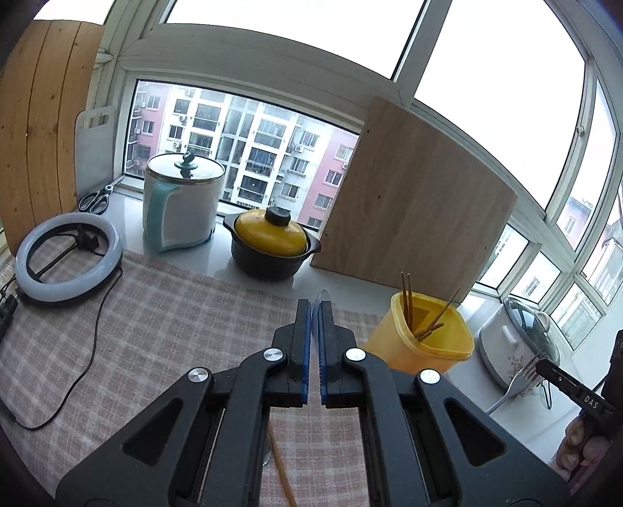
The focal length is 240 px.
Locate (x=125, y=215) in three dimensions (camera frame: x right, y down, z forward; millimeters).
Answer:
(-443, -74, 440)

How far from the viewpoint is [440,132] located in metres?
0.453

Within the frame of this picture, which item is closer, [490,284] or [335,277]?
[335,277]

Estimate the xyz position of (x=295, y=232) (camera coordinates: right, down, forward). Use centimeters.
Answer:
(-3.4, -2.7, 47.0)

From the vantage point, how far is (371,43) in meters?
0.394

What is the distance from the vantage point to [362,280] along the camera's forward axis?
59.8 cm

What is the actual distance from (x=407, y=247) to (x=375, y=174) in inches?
8.05

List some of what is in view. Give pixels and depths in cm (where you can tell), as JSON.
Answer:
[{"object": "clear plastic spoon", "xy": [322, 297]}, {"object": "ring light", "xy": [68, 255]}, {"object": "chopstick", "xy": [282, 468]}, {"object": "holder", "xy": [425, 339]}, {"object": "checked cloth", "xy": [156, 320], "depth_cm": 28.7}, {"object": "yellow lid", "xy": [273, 243], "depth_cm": 42.3}]

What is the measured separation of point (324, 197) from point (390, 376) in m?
0.596

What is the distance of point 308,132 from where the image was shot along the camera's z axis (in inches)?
21.31

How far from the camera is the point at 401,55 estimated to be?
397 millimetres

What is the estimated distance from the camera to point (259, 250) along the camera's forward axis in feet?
1.374

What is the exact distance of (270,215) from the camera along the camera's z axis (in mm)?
440

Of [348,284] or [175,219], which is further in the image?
[348,284]

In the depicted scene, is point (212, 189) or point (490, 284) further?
point (490, 284)

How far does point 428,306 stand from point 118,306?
495 mm

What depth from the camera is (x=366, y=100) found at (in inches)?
17.22

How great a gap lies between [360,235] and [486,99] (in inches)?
23.28
